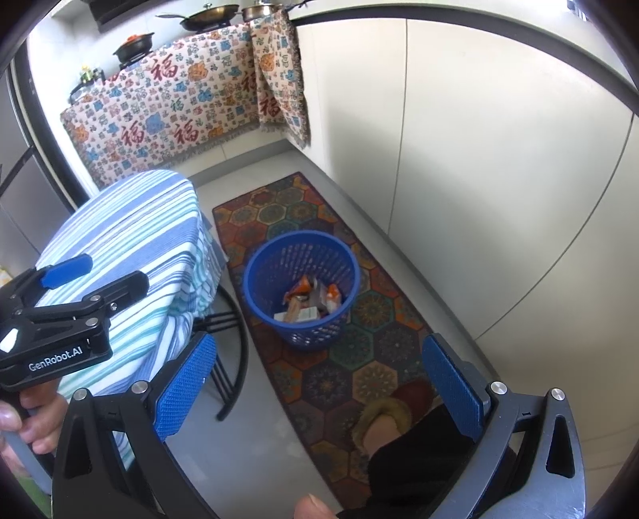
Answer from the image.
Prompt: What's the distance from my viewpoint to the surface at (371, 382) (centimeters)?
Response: about 57.3 cm

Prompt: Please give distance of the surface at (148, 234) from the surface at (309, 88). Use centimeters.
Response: about 70.7 cm

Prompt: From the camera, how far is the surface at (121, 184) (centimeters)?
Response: about 48.0 cm

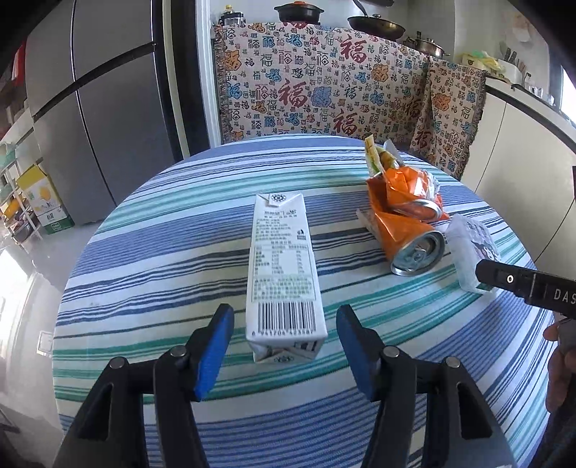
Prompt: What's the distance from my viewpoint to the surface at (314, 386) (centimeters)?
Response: about 11.8 cm

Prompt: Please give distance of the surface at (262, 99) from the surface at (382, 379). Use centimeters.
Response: about 88.4 cm

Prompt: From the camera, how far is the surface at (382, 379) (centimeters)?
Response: about 6.3 cm

